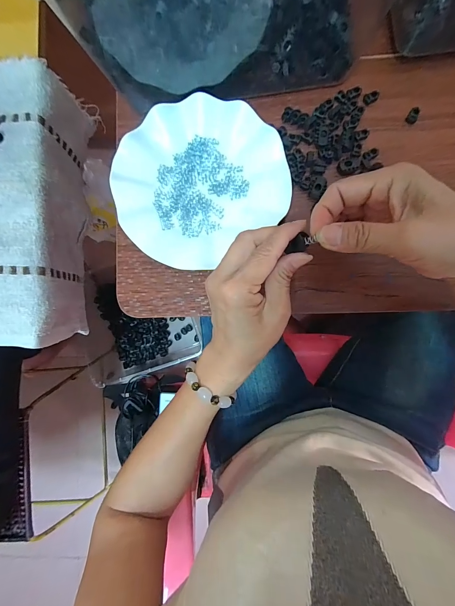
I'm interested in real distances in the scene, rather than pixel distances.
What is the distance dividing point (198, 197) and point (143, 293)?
125 mm

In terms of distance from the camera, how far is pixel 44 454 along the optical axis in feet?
3.34

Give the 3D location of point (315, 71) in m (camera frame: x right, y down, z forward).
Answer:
(0.093, -0.246, 0.295)

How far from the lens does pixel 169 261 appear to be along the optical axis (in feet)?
0.98

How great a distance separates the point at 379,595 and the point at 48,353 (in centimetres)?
74.8

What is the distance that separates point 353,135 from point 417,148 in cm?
7.7

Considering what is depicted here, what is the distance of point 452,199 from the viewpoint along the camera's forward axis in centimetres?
17.5

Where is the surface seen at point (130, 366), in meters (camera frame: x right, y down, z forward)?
(-0.281, 0.184, 0.807)

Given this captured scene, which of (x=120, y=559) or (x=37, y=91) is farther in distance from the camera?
(x=37, y=91)

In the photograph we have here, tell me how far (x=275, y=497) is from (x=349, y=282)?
0.23 m

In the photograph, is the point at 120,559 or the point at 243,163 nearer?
the point at 120,559

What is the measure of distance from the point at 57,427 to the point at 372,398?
1125 mm

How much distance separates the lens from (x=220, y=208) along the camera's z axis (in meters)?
0.31

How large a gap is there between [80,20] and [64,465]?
3.044 ft

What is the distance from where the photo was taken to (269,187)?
0.30 metres

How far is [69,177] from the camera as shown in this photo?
43.2 centimetres

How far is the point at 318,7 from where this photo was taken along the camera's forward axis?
0.29 m

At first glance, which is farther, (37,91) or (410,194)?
(37,91)

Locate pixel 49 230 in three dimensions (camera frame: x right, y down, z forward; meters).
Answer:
(-0.241, -0.098, 0.376)

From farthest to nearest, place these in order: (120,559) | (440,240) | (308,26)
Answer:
1. (308,26)
2. (120,559)
3. (440,240)

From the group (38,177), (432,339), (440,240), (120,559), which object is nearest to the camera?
(440,240)

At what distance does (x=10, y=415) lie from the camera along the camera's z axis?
1.538ft

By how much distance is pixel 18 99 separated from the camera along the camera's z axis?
360mm
